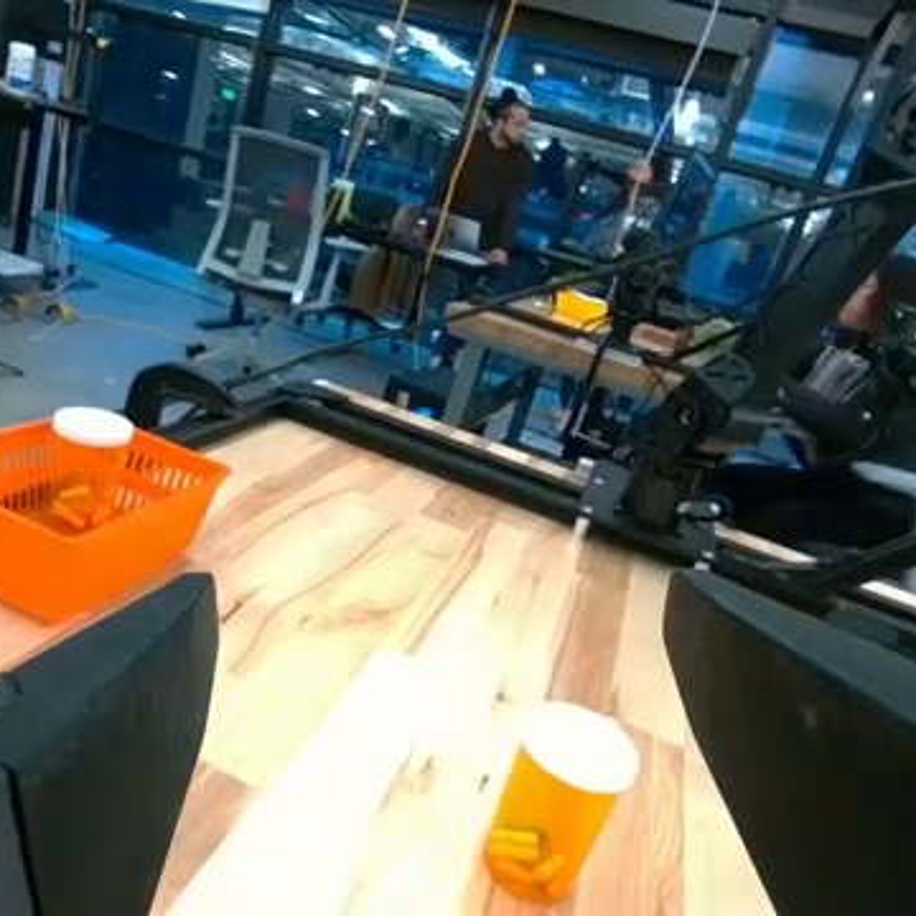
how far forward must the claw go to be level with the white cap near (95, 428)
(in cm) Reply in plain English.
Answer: The forward distance from the fingertips along the gripper's pointing direction to the white cap near (95, 428) is 35.5 centimetres.
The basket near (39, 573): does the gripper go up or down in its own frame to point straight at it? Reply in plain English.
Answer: In the end effector's frame, pointing straight at the basket near (39, 573) requires the gripper to move down.
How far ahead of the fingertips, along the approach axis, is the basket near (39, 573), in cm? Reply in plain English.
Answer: The gripper's remaining advance to be level with the basket near (39, 573) is 24.8 centimetres.
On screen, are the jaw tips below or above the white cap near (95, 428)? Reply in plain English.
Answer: In the frame, the jaw tips are below the white cap near (95, 428).
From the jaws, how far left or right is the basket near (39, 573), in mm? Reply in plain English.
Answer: The off-center distance of the basket near (39, 573) from the gripper centerline is 169 millimetres to the left.
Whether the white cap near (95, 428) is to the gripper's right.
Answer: no
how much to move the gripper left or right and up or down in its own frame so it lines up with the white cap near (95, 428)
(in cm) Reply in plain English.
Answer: In the end effector's frame, pointing the fingers straight at the white cap near (95, 428) calls for a shift of 17.2 centimetres to the left and 8.6 centimetres down.
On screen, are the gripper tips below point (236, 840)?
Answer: No.
